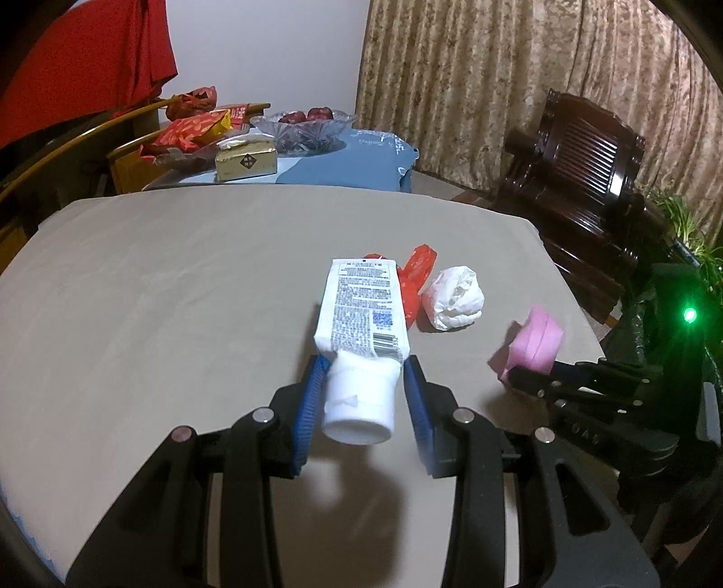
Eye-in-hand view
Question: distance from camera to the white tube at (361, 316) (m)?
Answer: 0.139m

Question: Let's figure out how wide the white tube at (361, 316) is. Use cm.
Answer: 3.9cm

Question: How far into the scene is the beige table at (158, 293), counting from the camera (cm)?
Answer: 23.7cm

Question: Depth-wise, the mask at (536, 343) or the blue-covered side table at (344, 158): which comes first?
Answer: the mask

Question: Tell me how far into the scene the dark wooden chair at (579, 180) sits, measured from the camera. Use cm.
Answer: 118.7cm

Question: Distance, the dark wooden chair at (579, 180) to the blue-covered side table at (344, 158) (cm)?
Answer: 151.3cm

